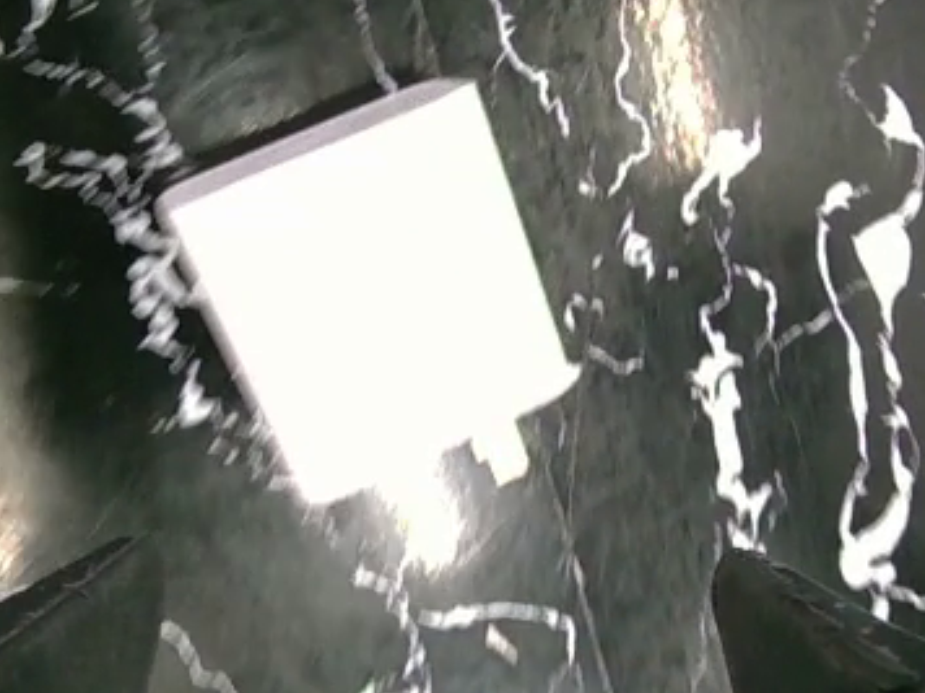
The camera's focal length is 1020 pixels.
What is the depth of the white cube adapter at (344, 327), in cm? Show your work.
Real span ≈ 5.3 cm
Edge pixels: (235, 370), (530, 256)
Apparent span = √((530 − 235)² + (370 − 256)²) = 316 px
Distance from the camera = focal length × real span / apparent span = 1020 × 5.3 / 316 = 17.1 cm
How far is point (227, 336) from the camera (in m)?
0.16
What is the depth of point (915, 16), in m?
0.21
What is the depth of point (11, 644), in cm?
10.1
